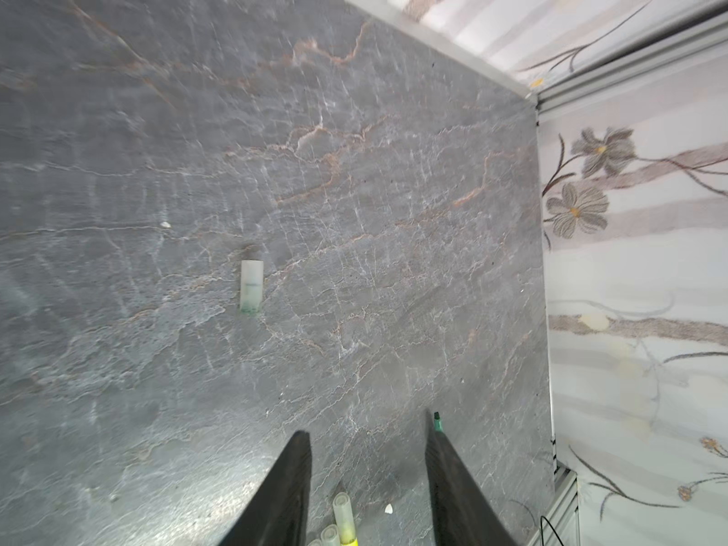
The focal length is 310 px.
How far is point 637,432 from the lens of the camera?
0.561m

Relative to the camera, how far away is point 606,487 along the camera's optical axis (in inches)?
24.06

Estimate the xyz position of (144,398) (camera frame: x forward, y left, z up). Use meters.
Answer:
(0.191, 0.135, -0.072)

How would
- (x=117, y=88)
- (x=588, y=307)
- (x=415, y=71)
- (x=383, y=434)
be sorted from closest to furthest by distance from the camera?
(x=117, y=88)
(x=383, y=434)
(x=415, y=71)
(x=588, y=307)

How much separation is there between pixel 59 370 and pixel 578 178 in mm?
749

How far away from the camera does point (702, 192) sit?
1.514 feet

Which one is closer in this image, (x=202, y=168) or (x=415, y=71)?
(x=202, y=168)

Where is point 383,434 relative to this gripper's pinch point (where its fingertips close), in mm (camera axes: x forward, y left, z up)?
(220, -20, -105)

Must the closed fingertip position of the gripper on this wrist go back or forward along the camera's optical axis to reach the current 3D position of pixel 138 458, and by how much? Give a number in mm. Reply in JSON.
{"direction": "forward", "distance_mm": 94}

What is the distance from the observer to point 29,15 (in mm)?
161

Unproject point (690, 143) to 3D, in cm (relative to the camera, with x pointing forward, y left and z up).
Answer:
(46.5, -51.0, 19.0)

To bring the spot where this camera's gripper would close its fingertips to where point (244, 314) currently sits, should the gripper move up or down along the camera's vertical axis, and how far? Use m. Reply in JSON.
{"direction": "up", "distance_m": 0.021}

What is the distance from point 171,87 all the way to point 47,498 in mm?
232

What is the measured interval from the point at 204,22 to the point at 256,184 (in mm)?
106

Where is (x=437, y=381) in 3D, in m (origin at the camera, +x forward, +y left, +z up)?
(0.368, -0.090, -0.122)

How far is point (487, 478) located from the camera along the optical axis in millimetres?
438

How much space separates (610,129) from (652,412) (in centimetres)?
48.1

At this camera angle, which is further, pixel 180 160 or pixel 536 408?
pixel 536 408

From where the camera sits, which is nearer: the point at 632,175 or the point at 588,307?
the point at 632,175

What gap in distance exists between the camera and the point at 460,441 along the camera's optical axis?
1.298ft

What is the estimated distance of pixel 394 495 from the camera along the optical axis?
323 millimetres

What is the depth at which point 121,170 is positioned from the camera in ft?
0.604

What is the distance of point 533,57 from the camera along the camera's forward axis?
0.485m

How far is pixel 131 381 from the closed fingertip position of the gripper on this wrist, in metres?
0.169

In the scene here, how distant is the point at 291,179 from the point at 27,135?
5.80 inches

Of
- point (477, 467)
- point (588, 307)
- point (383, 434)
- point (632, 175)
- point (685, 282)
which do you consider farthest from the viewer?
point (588, 307)

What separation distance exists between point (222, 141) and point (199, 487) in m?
0.224
